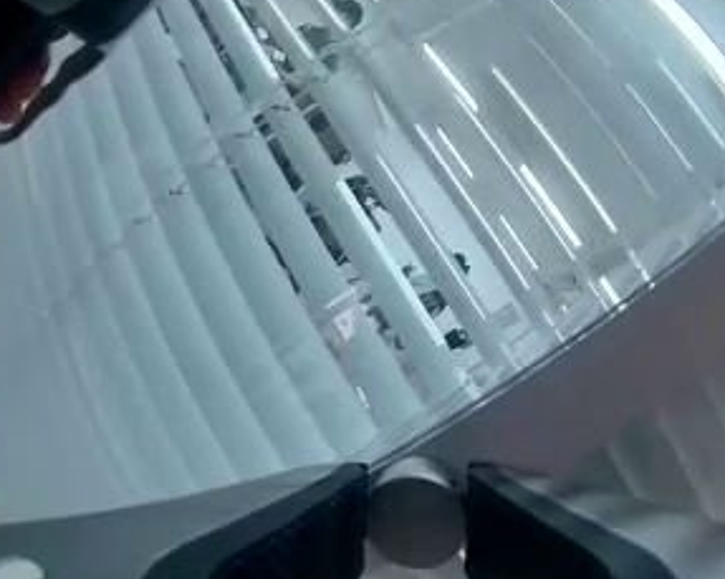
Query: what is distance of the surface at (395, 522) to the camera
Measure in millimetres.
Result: 107 mm.
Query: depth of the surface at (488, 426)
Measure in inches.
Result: 4.1 in.
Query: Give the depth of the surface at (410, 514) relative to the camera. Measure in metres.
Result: 0.106 m.
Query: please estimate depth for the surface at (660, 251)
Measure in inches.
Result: 4.8 in.
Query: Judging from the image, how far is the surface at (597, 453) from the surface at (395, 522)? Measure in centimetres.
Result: 6.8 cm.
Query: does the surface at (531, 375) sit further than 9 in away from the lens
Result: Nope.
